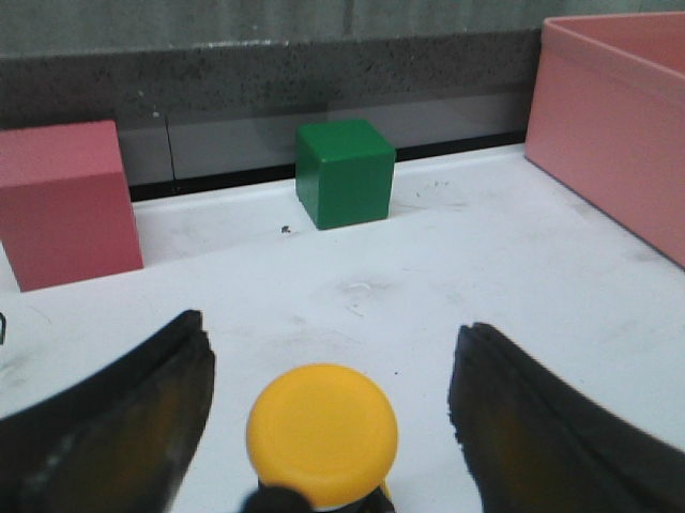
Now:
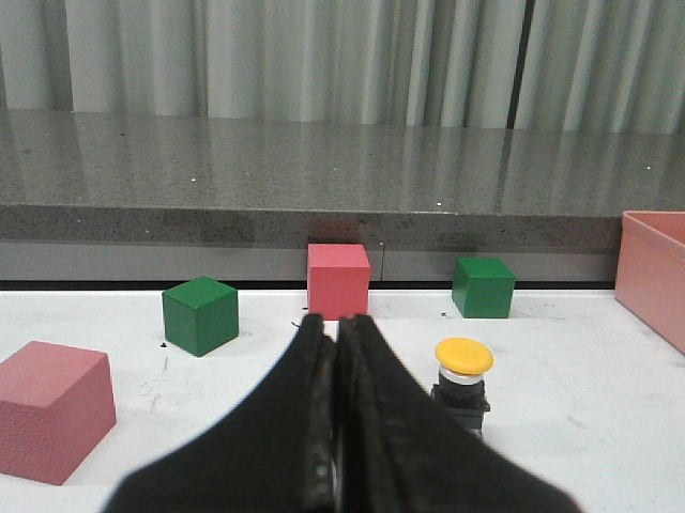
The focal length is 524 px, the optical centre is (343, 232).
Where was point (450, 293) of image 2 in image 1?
[293, 185]
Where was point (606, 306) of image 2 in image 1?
[517, 171]
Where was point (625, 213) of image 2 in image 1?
[547, 21]
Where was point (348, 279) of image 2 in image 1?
[82, 201]
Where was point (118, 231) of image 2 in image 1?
out of view
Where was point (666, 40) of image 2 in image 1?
out of view
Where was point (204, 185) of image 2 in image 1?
out of view
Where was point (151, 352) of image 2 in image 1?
out of view
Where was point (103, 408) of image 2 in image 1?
out of view
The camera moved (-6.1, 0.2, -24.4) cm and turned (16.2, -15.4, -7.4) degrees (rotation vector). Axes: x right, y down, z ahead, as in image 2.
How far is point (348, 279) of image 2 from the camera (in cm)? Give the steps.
Match in image 1: (82, 201)
Lens distortion: small
Without the rotation = (82, 201) rotated by (-16.2, 15.4, 7.4) degrees = (235, 325)
Disparity in x = 235 - 348 = -113 px
Pixels from centre = 235 - 343 = -108 px
Depth = (focal length · move right - pixels from centre · move ahead) / disparity = (524 · (-6.1) - (-108) · (-24.4)) / (-113) = (-3196.4 - 2635.2) / (-113) = -5831.6 / (-113) = 51.6 cm
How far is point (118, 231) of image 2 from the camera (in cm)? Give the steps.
Match in image 1: out of view, so can't triangulate
Estimated depth ≈ 55.3 cm
